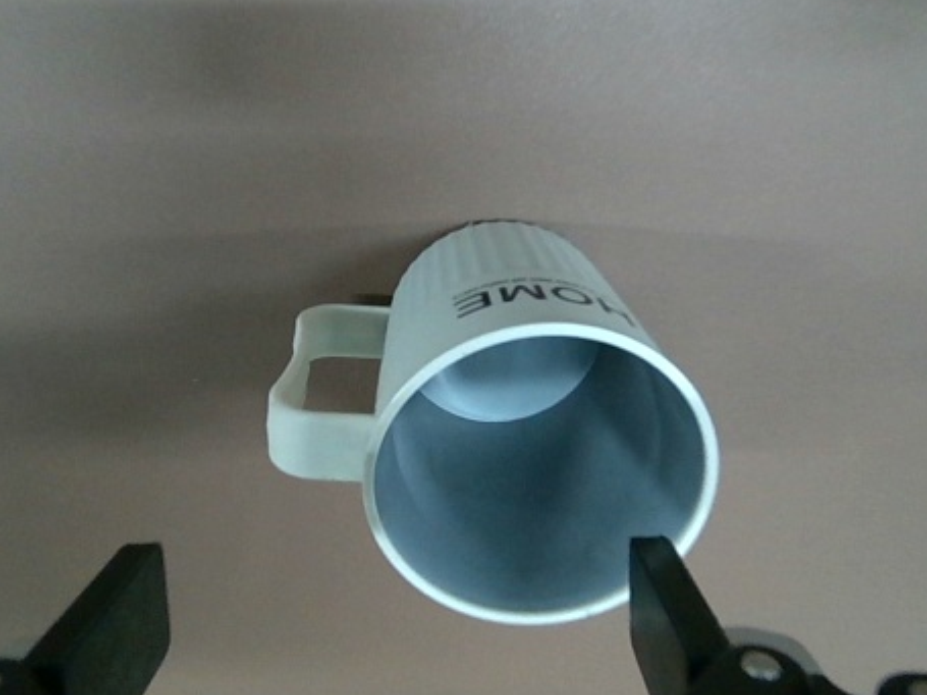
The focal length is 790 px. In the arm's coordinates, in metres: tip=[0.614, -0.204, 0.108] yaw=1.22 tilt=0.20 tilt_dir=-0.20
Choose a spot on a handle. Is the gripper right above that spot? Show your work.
Handle: pixel (310, 443)
Spot straight below the gripper: (403, 456)
Error right in the picture ≈ -0.022 m
Error up in the picture ≈ 0.007 m
Picture right, in the arm's axes = (cos(yaw), sin(yaw)) = (cos(1.22), sin(1.22)) = (0.344, 0.939)
Picture up, in the arm's axes = (-sin(yaw), cos(yaw)) = (-0.939, 0.344)
Move = error right × picture right + error up × picture up = -0.022 × (0.344, 0.939) + 0.007 × (-0.939, 0.344) = (-0.014, -0.018) m
Goal = tip + move = (0.614, -0.204) + (-0.014, -0.018) = (0.600, -0.222) m
Length of the move = √((-0.014)² + (-0.018)²) = 0.023 m
Lined up (within 0.02 m)? 0.023 ≥ 0.02, so no
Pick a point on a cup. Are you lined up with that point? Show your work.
Cup: pixel (536, 435)
Spot straight below the gripper: (403, 456)
Error right in the picture ≈ 0.043 m
Error up in the picture ≈ -0.030 m, after correcting for the viewing angle (in raw pixels, the point is above the landing spot)
Picture right, in the arm's axes = (cos(yaw), sin(yaw)) = (cos(1.22), sin(1.22)) = (0.344, 0.939)
Picture up, in the arm's axes = (-sin(yaw), cos(yaw)) = (-0.939, 0.344)
Move = error right × picture right + error up × picture up = 0.043 × (0.344, 0.939) + (-0.030) × (-0.939, 0.344) = (0.043, 0.030) m
Goal = tip + move = (0.614, -0.204) + (0.043, 0.030) = (0.657, -0.174) m
Length of the move = √(0.043² + 0.030²) = 0.052 m
Lined up (within 0.02 m)? 0.052 ≥ 0.02, so no
